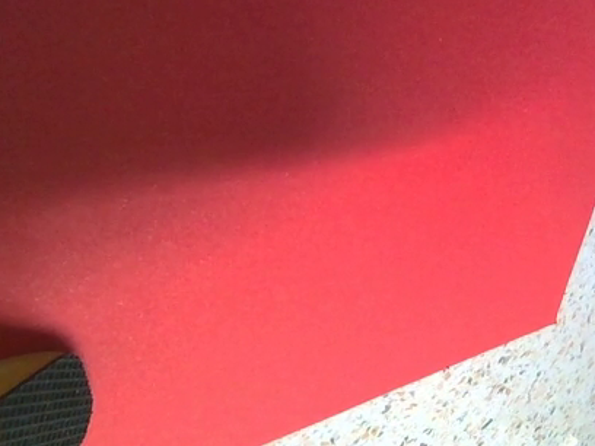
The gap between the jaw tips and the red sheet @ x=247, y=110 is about 4.7 cm.
